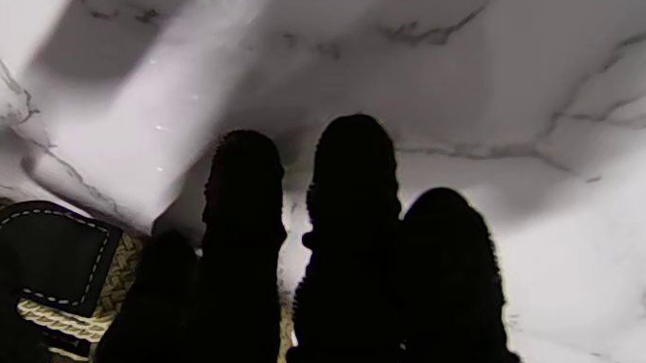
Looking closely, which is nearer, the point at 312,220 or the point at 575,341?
the point at 312,220

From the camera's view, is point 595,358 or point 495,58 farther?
point 595,358

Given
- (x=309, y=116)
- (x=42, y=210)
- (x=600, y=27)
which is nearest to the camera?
(x=600, y=27)

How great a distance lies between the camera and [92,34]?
0.108m

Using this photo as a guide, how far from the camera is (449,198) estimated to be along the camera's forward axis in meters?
0.114

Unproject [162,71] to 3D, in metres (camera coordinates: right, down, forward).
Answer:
(-0.036, -0.025, 0.114)

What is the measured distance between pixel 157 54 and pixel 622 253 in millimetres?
124

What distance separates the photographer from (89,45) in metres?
0.111

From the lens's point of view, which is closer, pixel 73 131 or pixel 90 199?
pixel 73 131

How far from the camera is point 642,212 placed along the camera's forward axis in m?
0.135

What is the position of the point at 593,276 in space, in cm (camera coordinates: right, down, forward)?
(7.0, 2.5, 15.6)

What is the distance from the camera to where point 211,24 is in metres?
0.105

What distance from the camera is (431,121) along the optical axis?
0.120m

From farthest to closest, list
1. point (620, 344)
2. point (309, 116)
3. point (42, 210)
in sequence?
point (620, 344) → point (42, 210) → point (309, 116)

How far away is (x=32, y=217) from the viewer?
0.157 meters

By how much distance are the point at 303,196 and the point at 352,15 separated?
5.6 centimetres

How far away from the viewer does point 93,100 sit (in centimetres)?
12.3

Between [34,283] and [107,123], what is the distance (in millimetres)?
65

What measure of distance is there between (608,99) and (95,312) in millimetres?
148

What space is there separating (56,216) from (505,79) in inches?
5.33

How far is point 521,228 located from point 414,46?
0.062 m

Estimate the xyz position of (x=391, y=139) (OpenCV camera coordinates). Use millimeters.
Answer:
(14, -9, 120)

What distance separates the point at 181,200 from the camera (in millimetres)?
151
